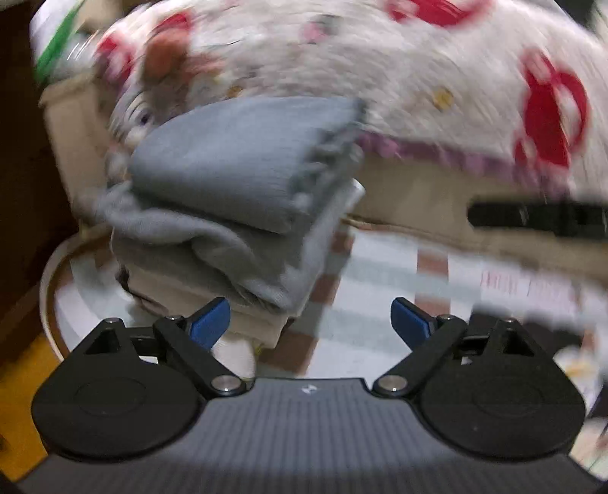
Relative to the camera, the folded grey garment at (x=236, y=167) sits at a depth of 25.5 centimetres.
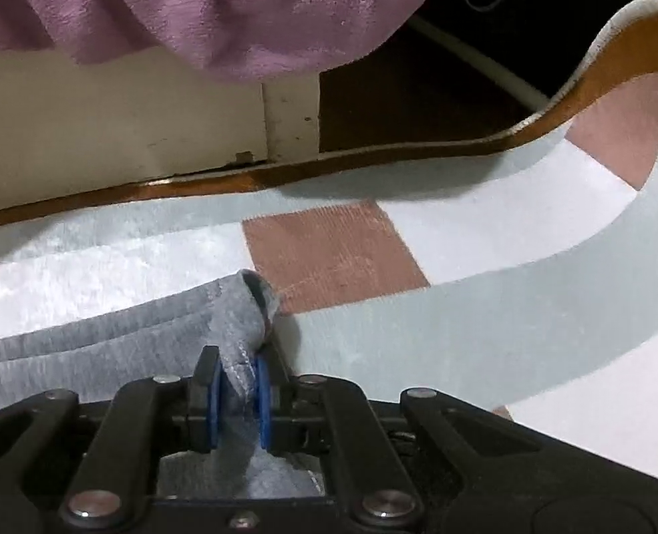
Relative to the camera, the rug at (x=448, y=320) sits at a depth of 19.1 centimetres.
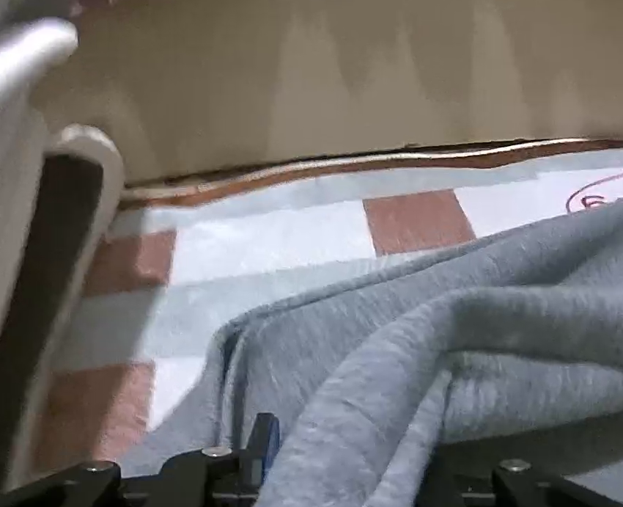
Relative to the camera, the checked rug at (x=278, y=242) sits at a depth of 37.4 centimetres.
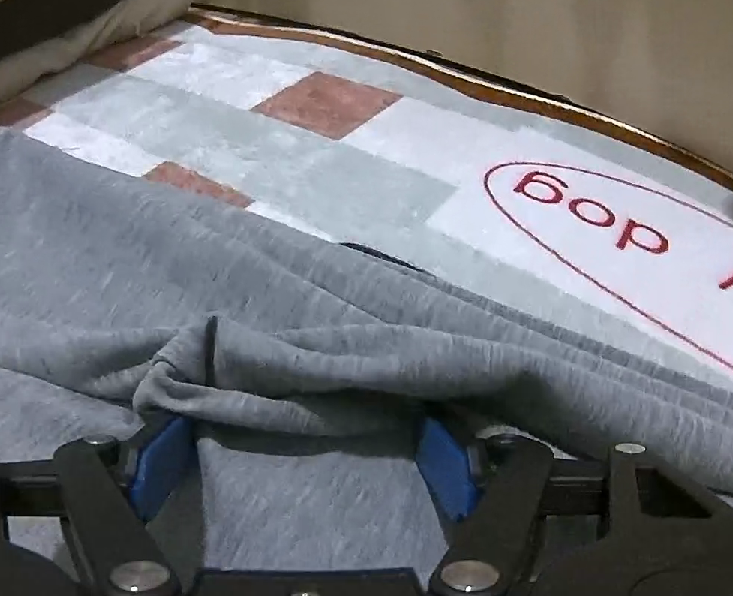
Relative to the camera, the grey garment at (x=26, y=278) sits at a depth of 18.3 centimetres.
